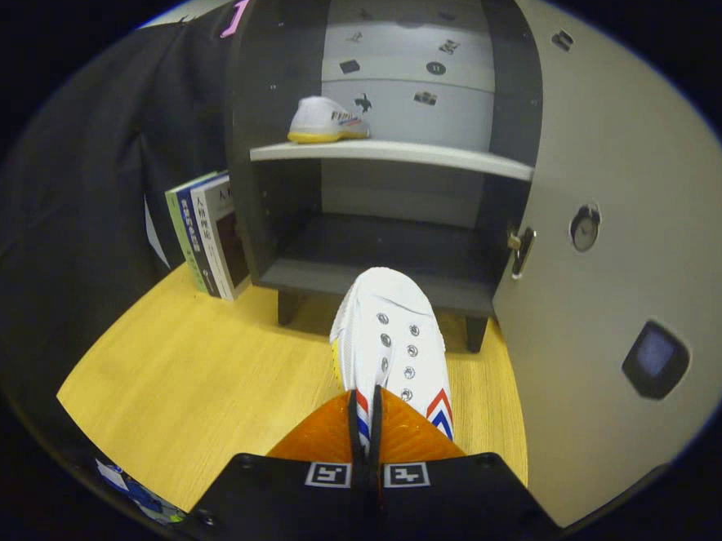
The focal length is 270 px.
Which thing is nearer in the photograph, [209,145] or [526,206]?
[526,206]

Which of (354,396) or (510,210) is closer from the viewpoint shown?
(354,396)

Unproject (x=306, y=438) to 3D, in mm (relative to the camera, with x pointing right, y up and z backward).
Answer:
(-23, -79, -88)

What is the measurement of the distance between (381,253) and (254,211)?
0.201 m

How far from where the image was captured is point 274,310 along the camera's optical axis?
0.440m

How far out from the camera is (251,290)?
1.605ft

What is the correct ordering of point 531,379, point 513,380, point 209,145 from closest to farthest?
point 531,379, point 513,380, point 209,145

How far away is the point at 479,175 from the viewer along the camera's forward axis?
44.3 cm

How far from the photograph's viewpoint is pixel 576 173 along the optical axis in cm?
14.9

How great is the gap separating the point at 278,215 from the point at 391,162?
24.2 cm

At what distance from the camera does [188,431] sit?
0.235 metres

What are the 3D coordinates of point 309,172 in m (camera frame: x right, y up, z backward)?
(-0.094, 0.203, -0.448)

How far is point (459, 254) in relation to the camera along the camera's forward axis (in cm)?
41.1

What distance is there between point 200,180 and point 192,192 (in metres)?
0.070

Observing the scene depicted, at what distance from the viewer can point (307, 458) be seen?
73 mm

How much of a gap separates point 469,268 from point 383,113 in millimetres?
370

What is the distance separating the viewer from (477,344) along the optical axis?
1.189ft

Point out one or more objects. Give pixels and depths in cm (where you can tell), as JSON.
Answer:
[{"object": "grey shoe cabinet", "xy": [265, 144], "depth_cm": 30.1}, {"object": "cabinet door", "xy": [624, 251]}, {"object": "light wooden floor", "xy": [200, 390], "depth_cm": 29.6}, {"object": "white shoe", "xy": [389, 340]}, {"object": "door hinge", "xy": [520, 251], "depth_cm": 24.6}]
